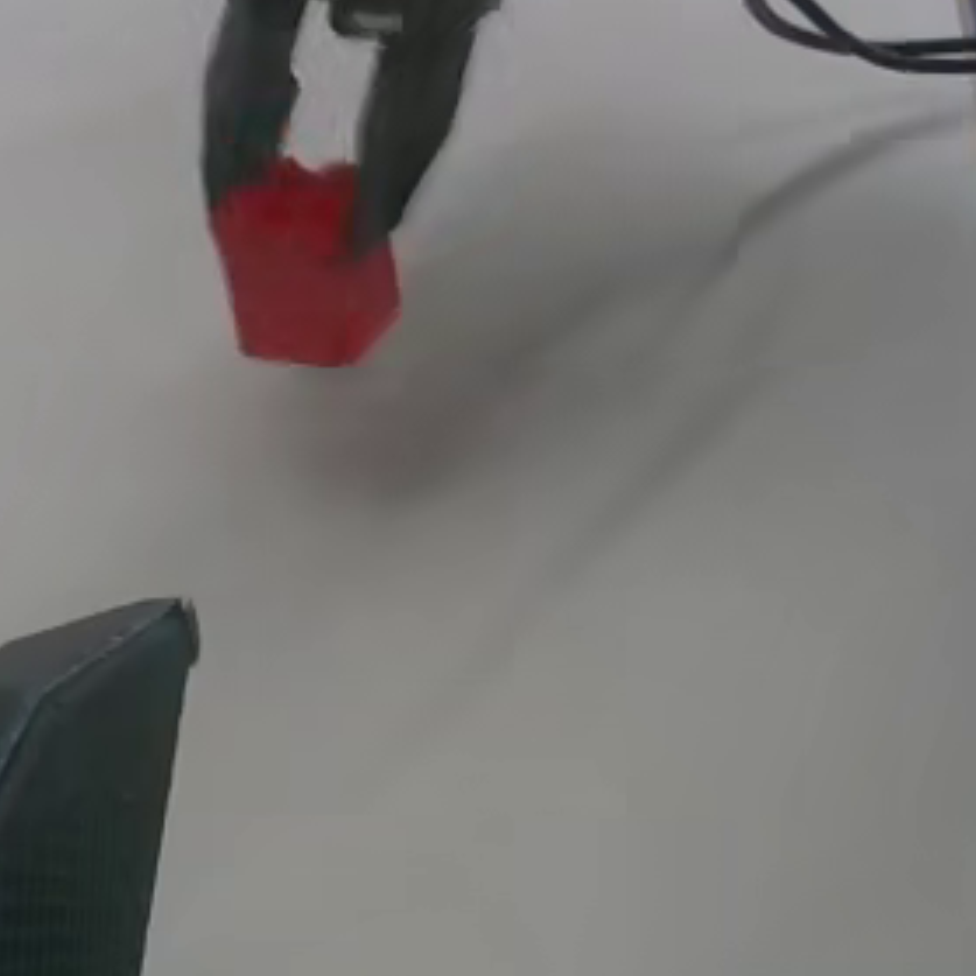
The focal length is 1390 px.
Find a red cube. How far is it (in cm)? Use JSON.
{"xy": [309, 267], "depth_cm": 32.9}
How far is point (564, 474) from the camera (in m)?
0.343
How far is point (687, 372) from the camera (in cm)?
36.6
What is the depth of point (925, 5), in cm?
47.9
